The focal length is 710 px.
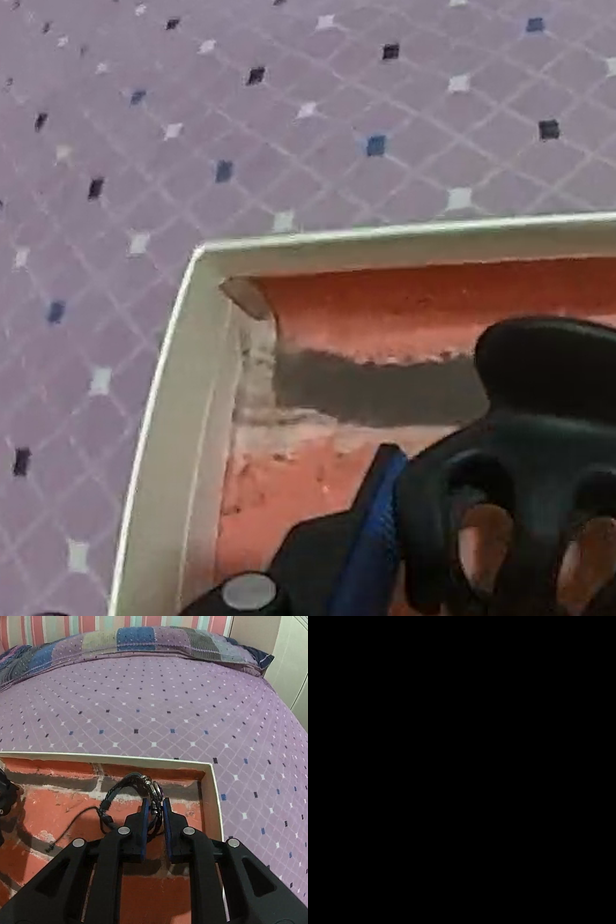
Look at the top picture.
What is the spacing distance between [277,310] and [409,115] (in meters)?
0.085

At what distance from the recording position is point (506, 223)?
14.6 centimetres

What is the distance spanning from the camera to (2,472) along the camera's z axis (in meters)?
0.199

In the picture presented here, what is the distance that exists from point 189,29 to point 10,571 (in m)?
0.230

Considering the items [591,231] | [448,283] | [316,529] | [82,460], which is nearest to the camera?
[316,529]

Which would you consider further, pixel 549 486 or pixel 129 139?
pixel 129 139

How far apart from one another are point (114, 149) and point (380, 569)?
0.699 ft

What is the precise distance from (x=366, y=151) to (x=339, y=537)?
0.152 meters

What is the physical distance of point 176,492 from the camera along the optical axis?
15.3 cm

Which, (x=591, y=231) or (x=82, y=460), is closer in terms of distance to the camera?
(x=591, y=231)

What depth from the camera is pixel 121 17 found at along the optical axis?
0.333m

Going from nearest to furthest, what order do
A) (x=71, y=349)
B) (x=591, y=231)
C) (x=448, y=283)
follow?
(x=591, y=231)
(x=448, y=283)
(x=71, y=349)

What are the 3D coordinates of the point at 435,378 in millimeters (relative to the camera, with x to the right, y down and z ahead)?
(30, 17, 168)

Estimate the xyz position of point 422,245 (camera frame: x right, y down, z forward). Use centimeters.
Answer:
(2.5, -1.4, 15.6)

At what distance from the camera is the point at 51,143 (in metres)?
0.284

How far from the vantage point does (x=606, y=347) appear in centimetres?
10.1

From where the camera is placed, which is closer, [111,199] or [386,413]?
[386,413]

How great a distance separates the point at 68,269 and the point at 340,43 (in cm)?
13.0

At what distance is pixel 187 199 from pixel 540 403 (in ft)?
0.514

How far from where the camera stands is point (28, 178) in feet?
0.902

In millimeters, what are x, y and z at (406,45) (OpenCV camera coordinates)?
(32, -95, 246)

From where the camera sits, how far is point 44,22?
369 mm

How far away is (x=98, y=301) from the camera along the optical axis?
222 mm
